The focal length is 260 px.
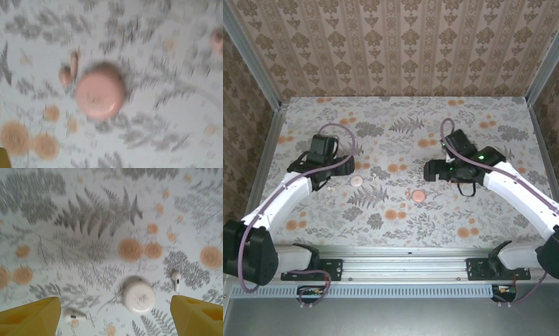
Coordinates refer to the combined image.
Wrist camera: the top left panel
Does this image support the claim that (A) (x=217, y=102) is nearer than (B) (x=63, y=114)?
Yes

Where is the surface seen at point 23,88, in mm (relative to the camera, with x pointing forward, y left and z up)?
(297, 98, -4)

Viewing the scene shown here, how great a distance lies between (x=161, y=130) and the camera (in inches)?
10.00

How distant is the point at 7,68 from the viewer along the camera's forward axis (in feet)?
0.986

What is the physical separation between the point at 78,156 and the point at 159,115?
0.099 m

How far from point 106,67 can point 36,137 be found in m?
0.114

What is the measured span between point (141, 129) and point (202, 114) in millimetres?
61

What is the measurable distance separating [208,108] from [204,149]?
39 millimetres

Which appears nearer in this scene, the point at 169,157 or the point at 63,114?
the point at 169,157

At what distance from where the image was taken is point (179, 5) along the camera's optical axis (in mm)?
234

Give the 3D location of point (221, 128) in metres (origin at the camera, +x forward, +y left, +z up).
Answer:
(0.237, -0.102, -0.041)

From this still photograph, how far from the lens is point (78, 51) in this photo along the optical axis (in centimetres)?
27.1

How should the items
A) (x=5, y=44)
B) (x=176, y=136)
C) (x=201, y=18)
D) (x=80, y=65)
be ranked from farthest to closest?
(x=5, y=44)
(x=80, y=65)
(x=176, y=136)
(x=201, y=18)

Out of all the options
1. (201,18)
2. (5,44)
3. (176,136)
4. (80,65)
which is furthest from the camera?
(5,44)

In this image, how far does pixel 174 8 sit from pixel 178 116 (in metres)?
0.103

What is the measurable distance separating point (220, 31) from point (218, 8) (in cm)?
2.1

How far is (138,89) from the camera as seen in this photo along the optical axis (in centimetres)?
25.6

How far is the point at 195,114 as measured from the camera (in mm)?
242

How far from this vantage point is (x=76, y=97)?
0.863 ft

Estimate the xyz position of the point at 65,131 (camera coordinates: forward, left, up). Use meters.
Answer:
(0.287, 0.050, -0.050)

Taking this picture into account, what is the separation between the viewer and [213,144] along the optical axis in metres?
0.241

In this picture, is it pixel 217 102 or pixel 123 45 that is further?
pixel 123 45

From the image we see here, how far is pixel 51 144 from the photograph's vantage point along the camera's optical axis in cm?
29.4
